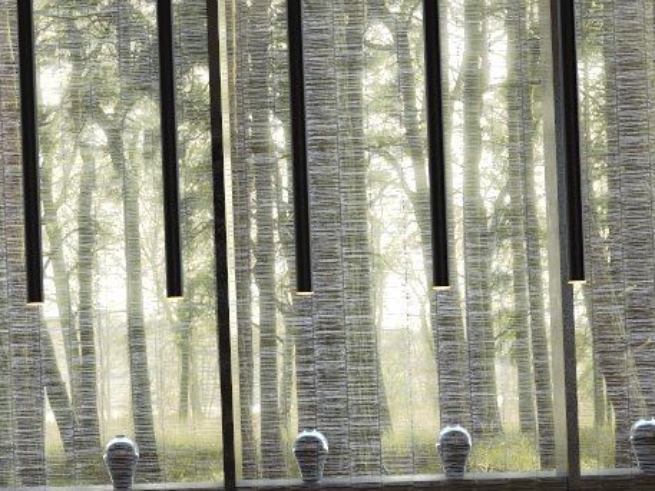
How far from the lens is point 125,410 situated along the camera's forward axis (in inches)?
220

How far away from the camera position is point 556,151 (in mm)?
5593

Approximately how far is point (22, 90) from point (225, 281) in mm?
1454

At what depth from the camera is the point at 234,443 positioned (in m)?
5.52

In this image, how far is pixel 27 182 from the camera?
443 centimetres

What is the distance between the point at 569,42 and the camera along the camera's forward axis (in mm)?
4434

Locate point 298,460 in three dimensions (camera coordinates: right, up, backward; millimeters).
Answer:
(-127, -952, -5563)

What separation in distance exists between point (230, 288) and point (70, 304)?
28.3 inches

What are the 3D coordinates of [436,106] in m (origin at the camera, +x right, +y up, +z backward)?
(0.37, 0.47, -4.42)

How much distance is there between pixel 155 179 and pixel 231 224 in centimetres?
42

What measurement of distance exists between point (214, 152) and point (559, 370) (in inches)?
71.1

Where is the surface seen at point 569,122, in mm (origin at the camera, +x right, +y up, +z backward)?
(825, 416, -4412)

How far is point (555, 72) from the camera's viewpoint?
5.62m

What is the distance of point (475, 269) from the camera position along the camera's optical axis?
5618 mm

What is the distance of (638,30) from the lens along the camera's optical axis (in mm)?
18808

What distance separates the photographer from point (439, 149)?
14.5 ft
